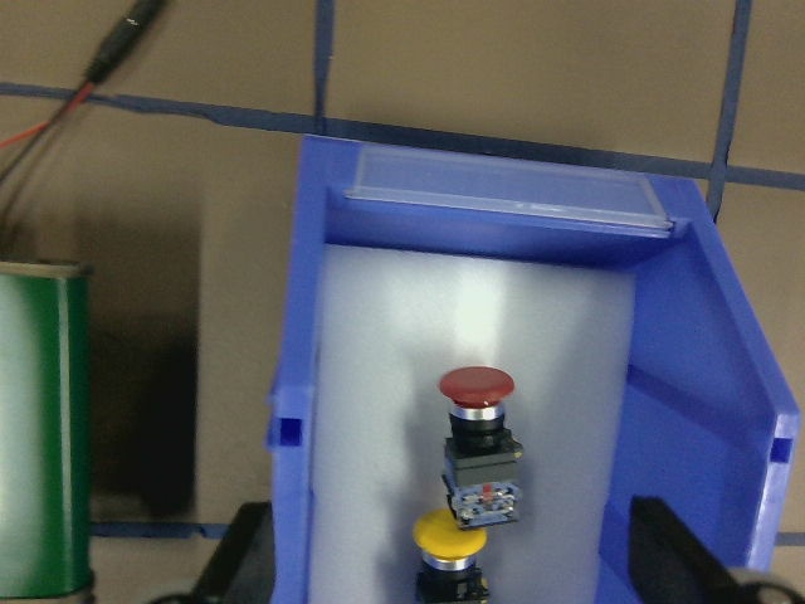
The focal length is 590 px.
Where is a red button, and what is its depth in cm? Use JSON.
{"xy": [473, 386], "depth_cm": 28.5}
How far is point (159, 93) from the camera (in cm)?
30.6
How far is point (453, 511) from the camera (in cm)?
30.3
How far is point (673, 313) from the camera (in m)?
0.292
